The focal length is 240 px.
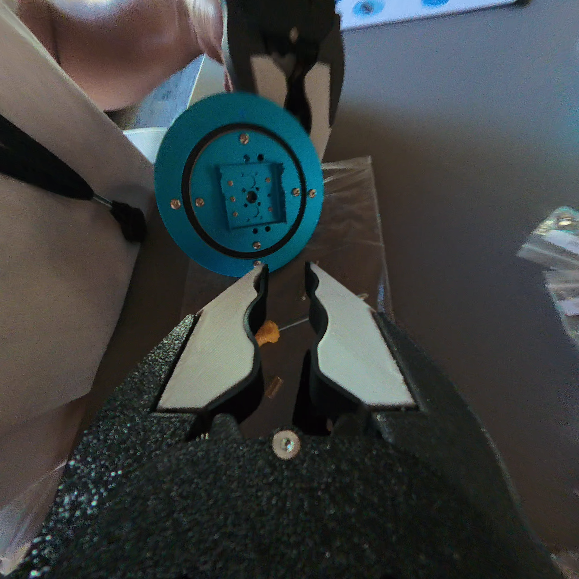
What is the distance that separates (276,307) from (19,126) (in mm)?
210

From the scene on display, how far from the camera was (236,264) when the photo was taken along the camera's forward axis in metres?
0.18

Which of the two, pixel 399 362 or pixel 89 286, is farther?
pixel 89 286

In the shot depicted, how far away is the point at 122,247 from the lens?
22.9 cm

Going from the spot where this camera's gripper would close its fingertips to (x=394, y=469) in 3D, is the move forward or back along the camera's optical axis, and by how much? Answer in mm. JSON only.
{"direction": "back", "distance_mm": 105}

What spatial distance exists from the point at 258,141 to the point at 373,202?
0.12 meters

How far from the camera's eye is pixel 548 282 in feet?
0.58

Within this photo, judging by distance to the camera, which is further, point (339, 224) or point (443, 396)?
point (339, 224)

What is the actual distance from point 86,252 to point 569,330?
14.34 inches

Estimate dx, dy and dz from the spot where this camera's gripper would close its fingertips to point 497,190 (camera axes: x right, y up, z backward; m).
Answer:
(0.179, 0.070, -0.056)

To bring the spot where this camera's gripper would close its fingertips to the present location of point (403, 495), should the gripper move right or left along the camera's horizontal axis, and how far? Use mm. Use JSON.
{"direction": "right", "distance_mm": 22}

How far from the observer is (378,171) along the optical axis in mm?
233

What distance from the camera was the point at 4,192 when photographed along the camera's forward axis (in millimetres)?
153

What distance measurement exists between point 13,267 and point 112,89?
235 millimetres

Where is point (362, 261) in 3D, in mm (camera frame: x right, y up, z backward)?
(61, 24, -205)

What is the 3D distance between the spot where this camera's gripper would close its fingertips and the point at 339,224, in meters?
0.09

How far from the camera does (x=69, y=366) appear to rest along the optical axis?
7.57 inches

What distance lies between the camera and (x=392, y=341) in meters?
0.08

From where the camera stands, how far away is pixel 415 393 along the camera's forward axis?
0.215 feet

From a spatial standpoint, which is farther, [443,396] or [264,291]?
[264,291]

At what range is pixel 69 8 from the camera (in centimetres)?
23.1

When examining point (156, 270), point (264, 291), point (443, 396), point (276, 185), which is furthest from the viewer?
point (156, 270)

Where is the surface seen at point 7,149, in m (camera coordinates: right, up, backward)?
(-0.174, 0.086, -0.150)

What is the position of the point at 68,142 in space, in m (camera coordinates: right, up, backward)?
(-0.170, 0.113, -0.187)

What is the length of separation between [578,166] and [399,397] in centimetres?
28.8

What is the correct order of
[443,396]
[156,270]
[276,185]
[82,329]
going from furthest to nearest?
[156,270] > [82,329] > [276,185] > [443,396]

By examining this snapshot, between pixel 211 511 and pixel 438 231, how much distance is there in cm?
23.0
